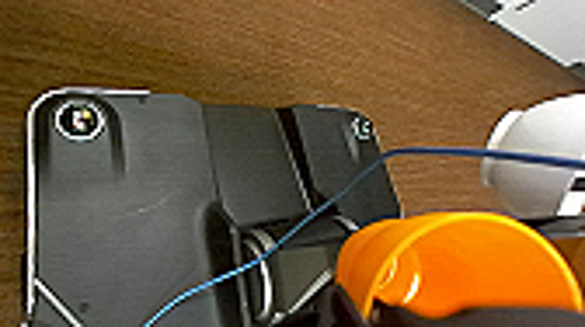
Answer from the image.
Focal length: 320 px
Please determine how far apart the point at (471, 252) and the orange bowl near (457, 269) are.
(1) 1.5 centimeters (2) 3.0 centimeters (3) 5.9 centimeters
(1) 1.5 centimeters
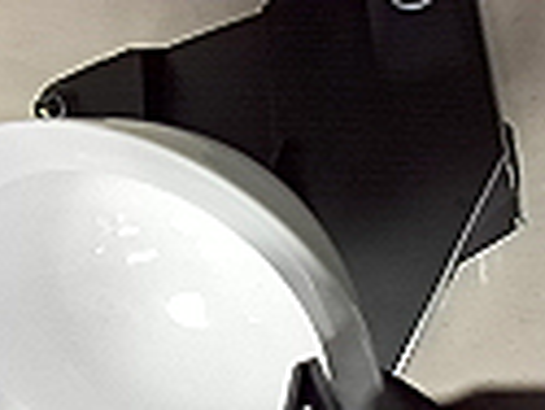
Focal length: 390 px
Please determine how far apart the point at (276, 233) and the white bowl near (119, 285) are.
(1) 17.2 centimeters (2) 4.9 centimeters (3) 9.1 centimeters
(3) 9.1 centimeters
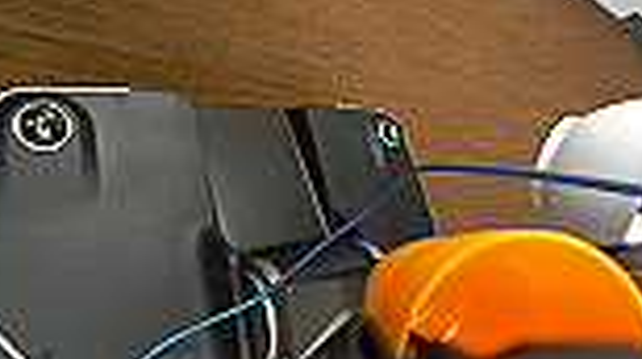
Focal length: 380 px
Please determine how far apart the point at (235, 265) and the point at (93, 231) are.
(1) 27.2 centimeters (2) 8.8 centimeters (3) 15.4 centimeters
(3) 15.4 centimeters
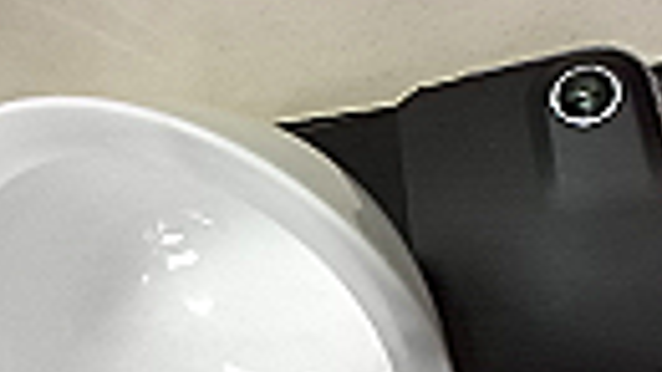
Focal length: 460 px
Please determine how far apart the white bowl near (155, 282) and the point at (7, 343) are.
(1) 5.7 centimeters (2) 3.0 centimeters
(1) 5.7 centimeters
